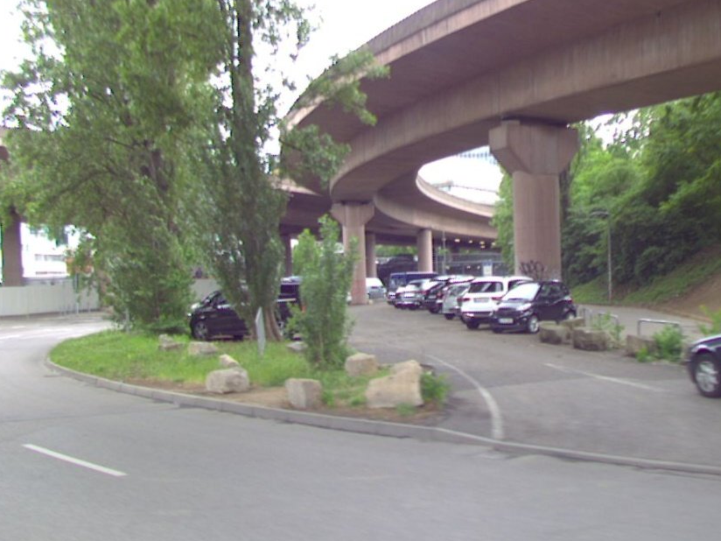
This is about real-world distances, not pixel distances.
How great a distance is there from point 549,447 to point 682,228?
35.8 m

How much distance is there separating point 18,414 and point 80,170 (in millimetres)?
18339

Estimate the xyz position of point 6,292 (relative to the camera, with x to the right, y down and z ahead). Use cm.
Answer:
(-3146, 197, 7874)

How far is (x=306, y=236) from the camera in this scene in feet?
59.2

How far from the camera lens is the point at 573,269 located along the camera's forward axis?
168 ft

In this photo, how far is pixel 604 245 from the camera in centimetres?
4644

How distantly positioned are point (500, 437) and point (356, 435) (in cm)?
196

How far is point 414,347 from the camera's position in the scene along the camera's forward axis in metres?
23.2

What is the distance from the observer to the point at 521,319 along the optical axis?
25.6 metres

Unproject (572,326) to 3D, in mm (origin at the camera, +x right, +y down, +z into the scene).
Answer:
(6033, 1550, 24531)

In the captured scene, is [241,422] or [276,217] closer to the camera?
[241,422]

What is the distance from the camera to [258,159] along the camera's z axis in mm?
21259

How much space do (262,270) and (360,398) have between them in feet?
29.4

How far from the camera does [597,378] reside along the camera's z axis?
14.5 m

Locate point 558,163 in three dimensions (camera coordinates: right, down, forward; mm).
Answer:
(8673, -4519, 38039)

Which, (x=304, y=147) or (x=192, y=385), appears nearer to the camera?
(x=192, y=385)

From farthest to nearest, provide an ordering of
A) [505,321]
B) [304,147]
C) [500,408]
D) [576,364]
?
1. [505,321]
2. [304,147]
3. [576,364]
4. [500,408]

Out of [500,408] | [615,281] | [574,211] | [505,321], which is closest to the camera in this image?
[500,408]

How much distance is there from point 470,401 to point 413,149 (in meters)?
35.4

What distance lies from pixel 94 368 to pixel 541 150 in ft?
72.6

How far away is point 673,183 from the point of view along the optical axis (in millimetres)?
45871

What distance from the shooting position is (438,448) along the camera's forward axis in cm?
975

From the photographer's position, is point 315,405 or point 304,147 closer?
point 315,405
